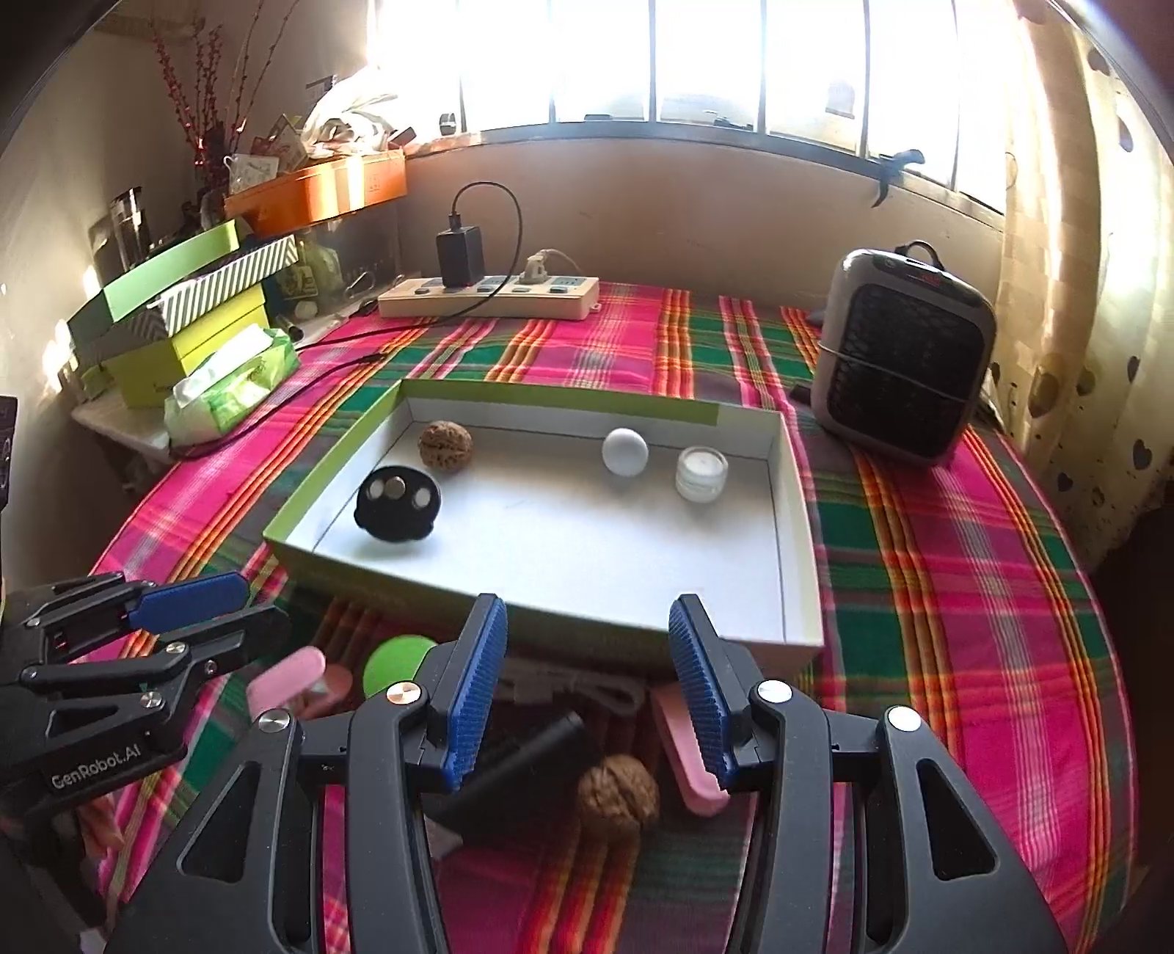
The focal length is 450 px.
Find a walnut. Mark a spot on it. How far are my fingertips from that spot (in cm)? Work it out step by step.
Where the fingertips would meet: at (587, 616), depth ~ 12.9 cm
Walnut: at (445, 441), depth ~ 24.0 cm
Forward = object depth - fingertip depth = 24.0 - 12.9 = 11.1 cm
Right of the fingertips ~ -7.7 cm
Down from the fingertips ~ -6.5 cm
Total distance = sqrt(forward**2 + right**2 + down**2) = sqrt(11.1**2 + (-7.7)**2 + (-6.5)**2) = 15.0 cm
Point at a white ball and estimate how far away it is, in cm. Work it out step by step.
Position in the image: (624, 452)
Edges: (625, 428), (625, 477)
Size in the image = 477 - 428 = 49 px
True size ~ 2.7 cm
Distance from the camera = focal length * true size / size in the image = 450 * 2.7 / 49 = 24.8 cm
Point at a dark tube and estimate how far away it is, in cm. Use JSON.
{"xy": [514, 764], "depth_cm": 11.8}
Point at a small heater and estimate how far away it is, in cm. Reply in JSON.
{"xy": [907, 360], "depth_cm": 21.5}
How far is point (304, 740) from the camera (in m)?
0.064
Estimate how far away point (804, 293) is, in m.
0.508
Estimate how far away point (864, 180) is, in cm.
38.2
